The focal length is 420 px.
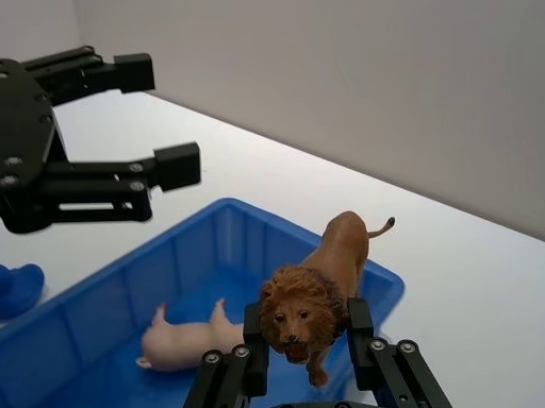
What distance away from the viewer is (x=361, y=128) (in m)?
0.57

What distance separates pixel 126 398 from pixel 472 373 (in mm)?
260

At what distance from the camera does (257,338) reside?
15.6 centimetres

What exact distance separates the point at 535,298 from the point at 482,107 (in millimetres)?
215

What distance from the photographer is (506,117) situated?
1.483ft

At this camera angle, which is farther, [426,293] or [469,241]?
[469,241]

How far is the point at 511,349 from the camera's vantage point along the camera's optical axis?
34.2 centimetres

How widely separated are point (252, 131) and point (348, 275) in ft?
1.76

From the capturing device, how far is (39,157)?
160 mm

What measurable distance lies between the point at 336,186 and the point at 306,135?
4.63 inches

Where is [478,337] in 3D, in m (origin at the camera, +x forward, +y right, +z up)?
(0.350, 0.178, -0.116)

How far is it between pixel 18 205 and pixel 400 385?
14.5 cm

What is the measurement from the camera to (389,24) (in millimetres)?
487

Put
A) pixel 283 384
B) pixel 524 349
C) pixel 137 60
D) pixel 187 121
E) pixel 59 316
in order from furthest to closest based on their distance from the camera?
1. pixel 187 121
2. pixel 524 349
3. pixel 283 384
4. pixel 59 316
5. pixel 137 60

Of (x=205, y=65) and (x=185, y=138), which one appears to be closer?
(x=185, y=138)

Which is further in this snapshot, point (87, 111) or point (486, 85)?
point (87, 111)

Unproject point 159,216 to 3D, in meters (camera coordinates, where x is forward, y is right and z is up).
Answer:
(0.480, -0.127, -0.014)

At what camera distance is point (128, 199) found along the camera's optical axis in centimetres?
16.2

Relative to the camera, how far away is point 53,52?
79.9cm

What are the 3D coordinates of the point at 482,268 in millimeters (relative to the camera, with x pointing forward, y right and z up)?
(427, 221, -68)

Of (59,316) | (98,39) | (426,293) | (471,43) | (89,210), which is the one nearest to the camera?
(89,210)

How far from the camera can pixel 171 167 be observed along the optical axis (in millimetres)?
175

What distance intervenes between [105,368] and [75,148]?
384 mm
